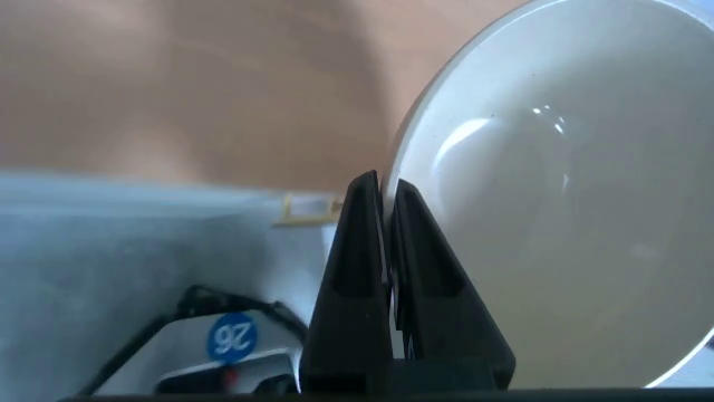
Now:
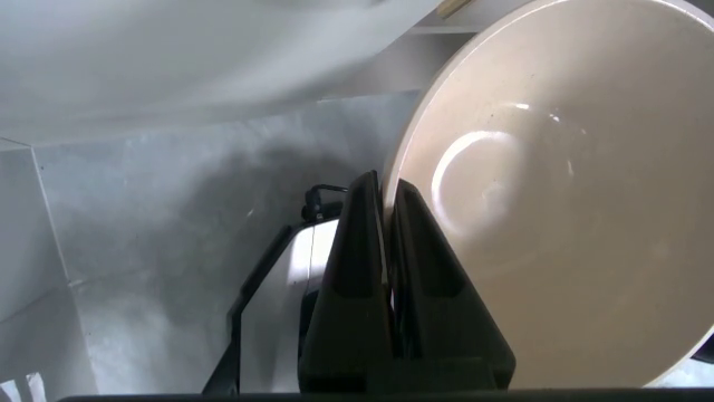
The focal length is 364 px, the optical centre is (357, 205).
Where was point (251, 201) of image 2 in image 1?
[134, 281]
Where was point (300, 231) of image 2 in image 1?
[172, 321]
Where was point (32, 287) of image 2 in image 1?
out of view
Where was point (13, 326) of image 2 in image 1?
out of view
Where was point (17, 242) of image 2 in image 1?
out of view
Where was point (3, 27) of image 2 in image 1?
out of view
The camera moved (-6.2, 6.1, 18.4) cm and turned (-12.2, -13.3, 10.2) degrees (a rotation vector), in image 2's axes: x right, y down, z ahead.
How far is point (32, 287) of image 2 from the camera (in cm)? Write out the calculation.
In image 1: out of view, so can't triangulate
Estimated depth ≈ 47.7 cm
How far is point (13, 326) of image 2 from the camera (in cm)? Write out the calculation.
In image 1: out of view, so can't triangulate
Estimated depth ≈ 41.2 cm
